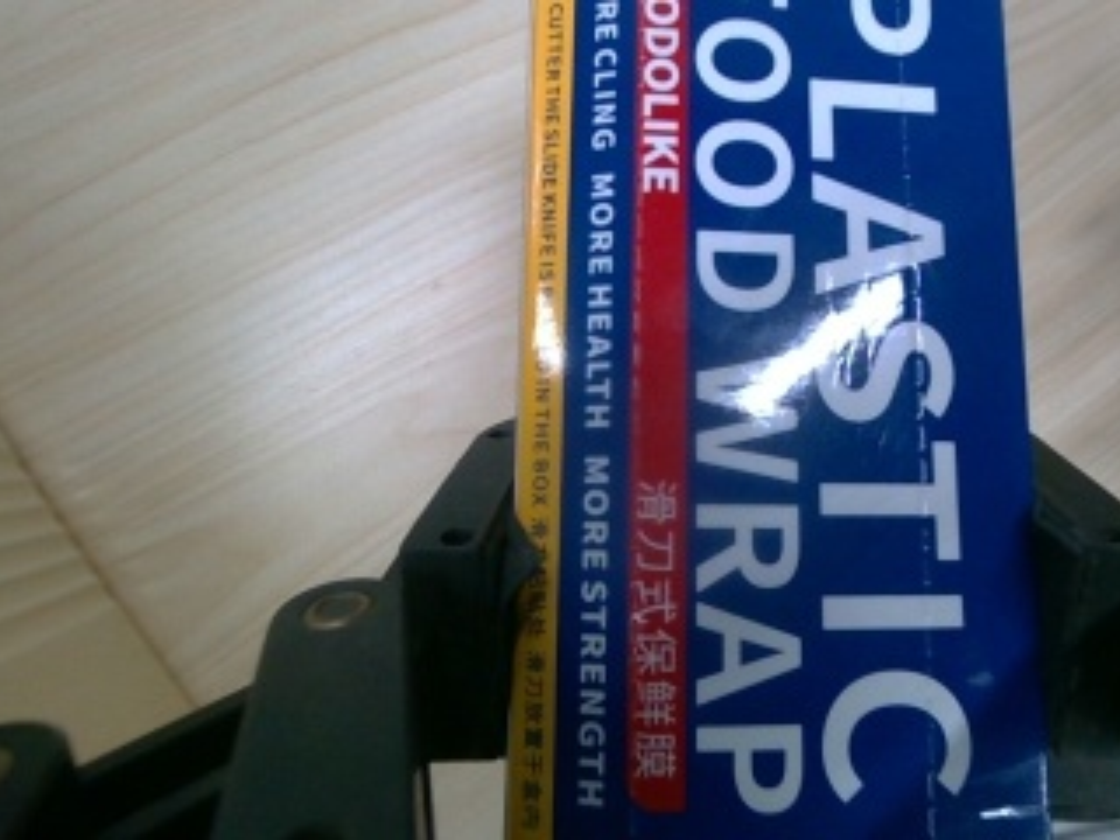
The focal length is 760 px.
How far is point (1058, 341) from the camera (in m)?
0.329
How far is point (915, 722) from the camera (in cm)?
7.7
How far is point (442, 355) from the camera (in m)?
0.263
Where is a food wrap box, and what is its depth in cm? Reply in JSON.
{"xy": [778, 673], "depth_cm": 7.7}
